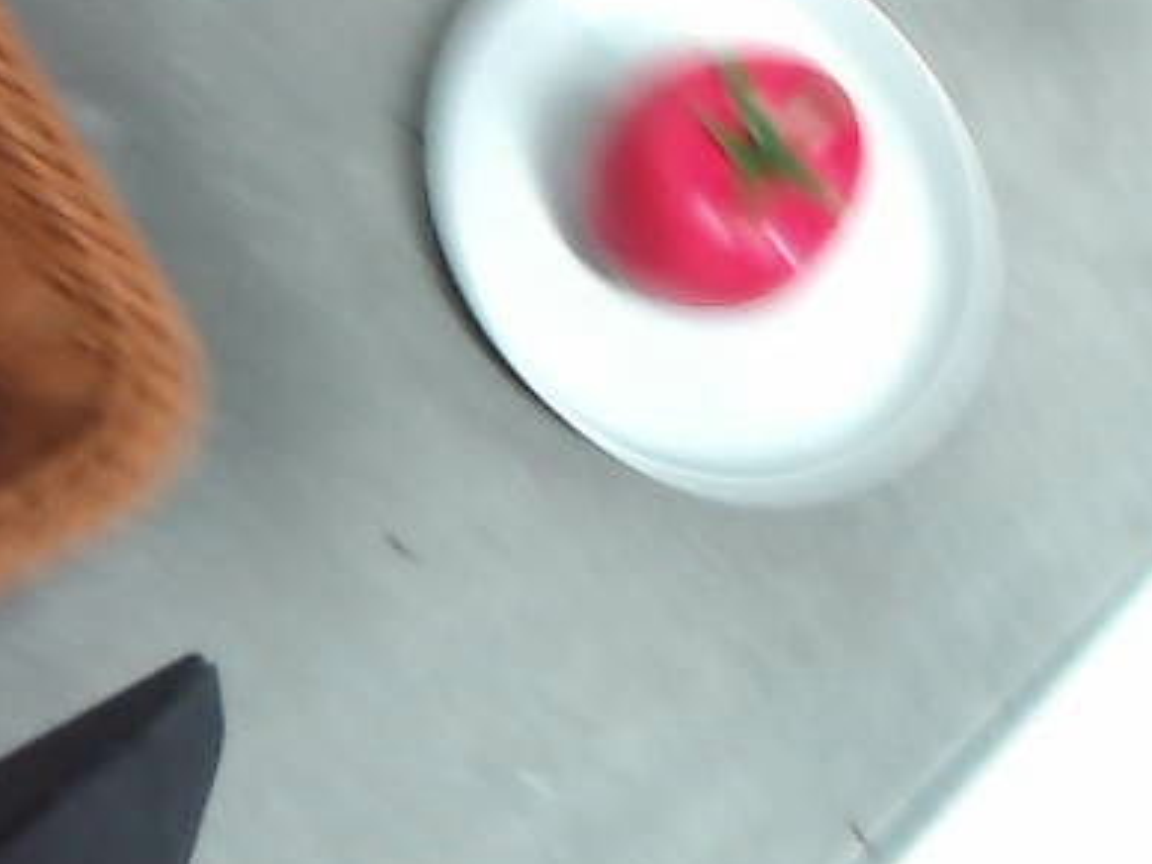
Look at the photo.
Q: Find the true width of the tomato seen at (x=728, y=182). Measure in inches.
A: 3.0
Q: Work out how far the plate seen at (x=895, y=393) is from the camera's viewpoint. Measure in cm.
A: 42.9
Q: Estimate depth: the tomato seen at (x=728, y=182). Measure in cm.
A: 35.9
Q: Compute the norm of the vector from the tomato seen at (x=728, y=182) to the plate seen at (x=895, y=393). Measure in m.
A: 0.105
